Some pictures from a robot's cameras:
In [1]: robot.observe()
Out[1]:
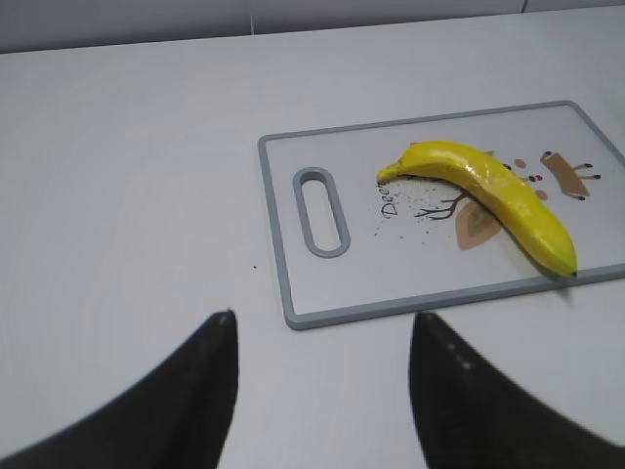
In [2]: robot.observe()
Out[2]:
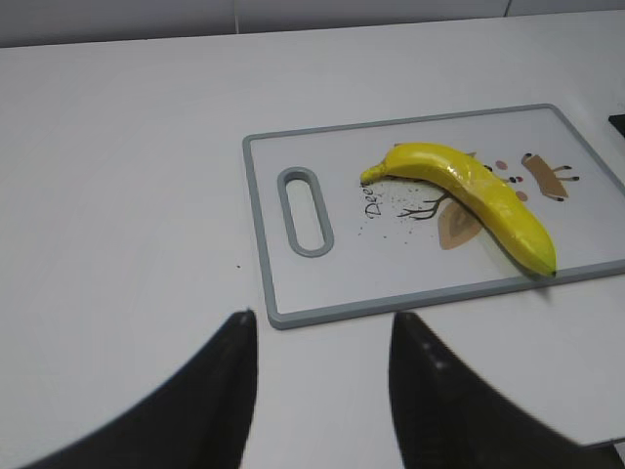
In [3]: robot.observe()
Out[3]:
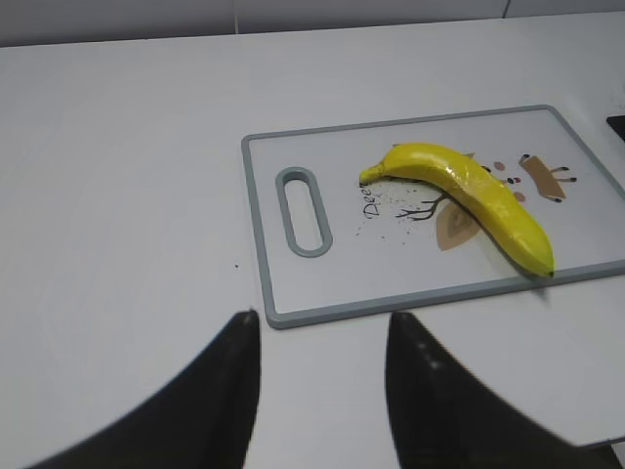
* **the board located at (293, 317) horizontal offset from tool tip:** left by 20 mm
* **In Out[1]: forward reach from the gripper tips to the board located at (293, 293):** 237 mm
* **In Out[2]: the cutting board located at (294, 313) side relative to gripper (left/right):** left
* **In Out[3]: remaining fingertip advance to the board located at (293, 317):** 217 mm
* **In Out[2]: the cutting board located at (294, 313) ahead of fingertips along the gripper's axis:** 219 mm
